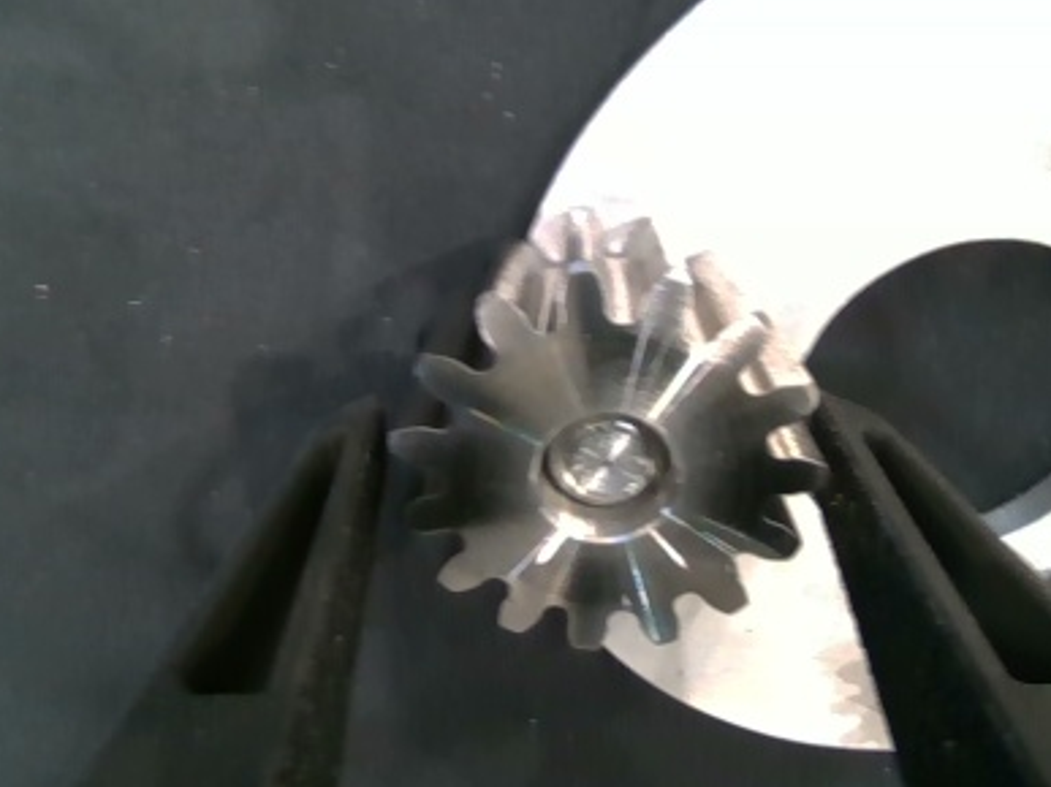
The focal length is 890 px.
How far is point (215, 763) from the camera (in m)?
0.071
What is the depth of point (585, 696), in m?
0.167
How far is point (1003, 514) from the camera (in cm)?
14.4
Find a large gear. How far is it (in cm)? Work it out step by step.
Location: (615, 465)
Opposite edges: (500, 580), (735, 309)
Span in pixels = sqrt((735 - 500)**2 + (580 - 309)**2) = 359 px
Real span ~ 4.2 cm
Distance = focal length * real span / span in pixels = 890 * 4.2 / 359 = 10.4 cm
